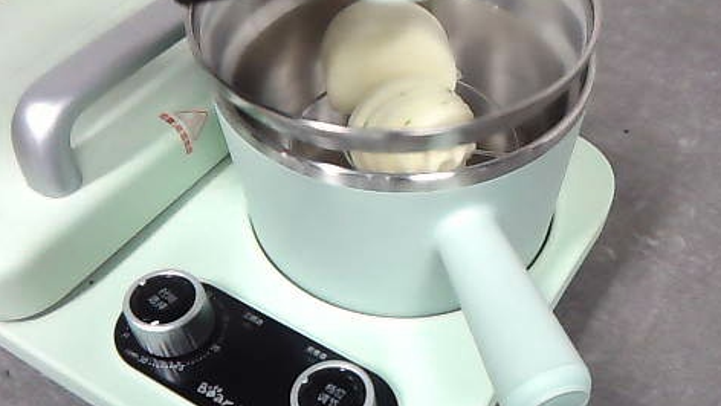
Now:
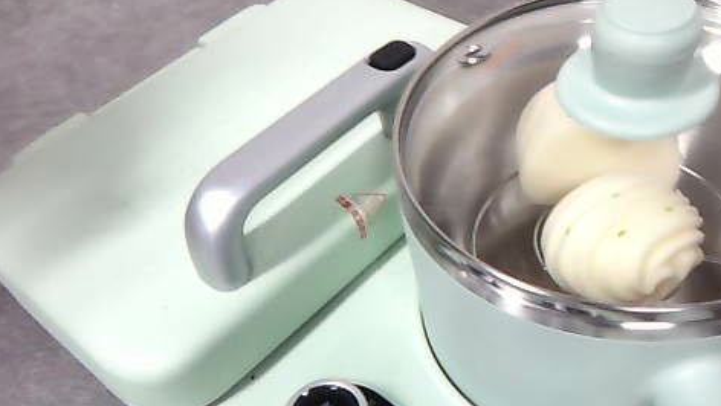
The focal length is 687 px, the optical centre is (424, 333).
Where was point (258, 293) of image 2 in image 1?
[90, 199]
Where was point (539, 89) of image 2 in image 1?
[335, 13]
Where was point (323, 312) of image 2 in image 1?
[156, 222]
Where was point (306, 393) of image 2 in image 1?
[143, 282]
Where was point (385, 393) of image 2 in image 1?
[219, 284]
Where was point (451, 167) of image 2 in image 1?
[262, 77]
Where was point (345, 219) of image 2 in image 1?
[170, 134]
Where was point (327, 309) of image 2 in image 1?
[160, 220]
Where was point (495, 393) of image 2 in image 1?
[317, 269]
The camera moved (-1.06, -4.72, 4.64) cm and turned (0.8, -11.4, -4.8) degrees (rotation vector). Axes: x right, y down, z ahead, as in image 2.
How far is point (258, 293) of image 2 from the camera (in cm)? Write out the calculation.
Same point in image 1: (90, 199)
Lens distortion: small
Without the rotation = (90, 199) rotated by (-0.8, 11.4, 4.8) degrees = (257, 198)
Disparity in y = 198 - 293 = -95 px
Pixels from centre = 198 - 333 = -135 px
Depth = (focal length · move down - pixels from centre · move ahead) / disparity = (687 · (-4.72) - (-135) · 4.64) / (-95) = (-3242.64 - (-626.4)) / (-95) = -2616.24 / (-95) = 27.5 cm
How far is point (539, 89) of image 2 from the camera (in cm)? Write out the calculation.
Same point in image 1: (335, 13)
Lens distortion: small
Without the rotation = (335, 13) rotated by (-0.8, 11.4, 4.8) degrees = (499, 25)
Disparity in y = 25 - 89 = -64 px
Pixels from centre = 25 - 333 = -308 px
Depth = (focal length · move down - pixels from centre · move ahead) / disparity = (687 · (-4.72) - (-308) · 4.64) / (-64) = (-3242.64 - (-1429.12)) / (-64) = -1813.52 / (-64) = 28.3 cm
